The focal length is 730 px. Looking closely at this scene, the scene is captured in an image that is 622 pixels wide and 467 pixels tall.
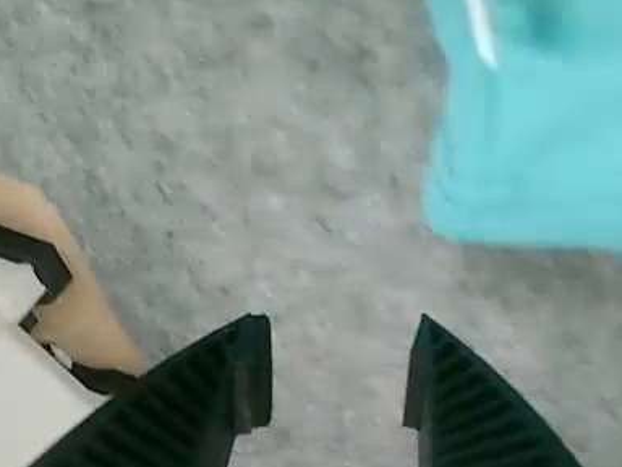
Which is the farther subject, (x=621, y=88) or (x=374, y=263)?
(x=374, y=263)

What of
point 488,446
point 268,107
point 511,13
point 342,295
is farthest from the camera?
point 342,295

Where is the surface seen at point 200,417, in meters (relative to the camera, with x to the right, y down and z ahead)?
(-0.016, 0.026, 0.105)

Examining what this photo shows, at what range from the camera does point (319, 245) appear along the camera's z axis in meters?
0.18

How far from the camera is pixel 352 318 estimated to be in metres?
0.19

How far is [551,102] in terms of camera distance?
0.14 metres

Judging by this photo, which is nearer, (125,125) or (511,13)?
(511,13)

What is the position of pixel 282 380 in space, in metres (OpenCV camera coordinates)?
(-0.008, 0.043, 0.216)

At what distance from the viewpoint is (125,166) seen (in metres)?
0.18

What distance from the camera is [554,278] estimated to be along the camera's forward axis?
16.9 centimetres

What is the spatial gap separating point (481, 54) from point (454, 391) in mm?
69

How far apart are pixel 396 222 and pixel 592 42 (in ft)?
0.19

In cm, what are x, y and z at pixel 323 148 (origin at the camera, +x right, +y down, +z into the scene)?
(0.3, -1.9, 16.5)

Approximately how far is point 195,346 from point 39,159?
96 mm

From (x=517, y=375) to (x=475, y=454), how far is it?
0.328ft

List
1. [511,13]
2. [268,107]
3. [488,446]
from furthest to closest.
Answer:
[268,107], [511,13], [488,446]

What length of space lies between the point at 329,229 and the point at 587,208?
5.9 cm

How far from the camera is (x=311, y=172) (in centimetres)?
17.0

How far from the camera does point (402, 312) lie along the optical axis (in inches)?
7.36

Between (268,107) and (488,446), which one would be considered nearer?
(488,446)

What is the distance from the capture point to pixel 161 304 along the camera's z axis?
0.692ft

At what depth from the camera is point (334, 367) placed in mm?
206

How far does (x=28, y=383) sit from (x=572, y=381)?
0.487 feet
